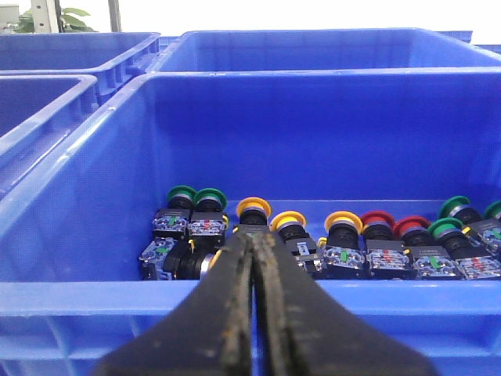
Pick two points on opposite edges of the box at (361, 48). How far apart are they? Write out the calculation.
Real size ≈ 41.2 cm
Edge pixels: (164, 52), (471, 47)
Size in the image = √((471 - 164)² + (52 - 47)²) = 307 px
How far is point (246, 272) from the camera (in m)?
0.090
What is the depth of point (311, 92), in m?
0.409
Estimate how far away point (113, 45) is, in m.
0.691
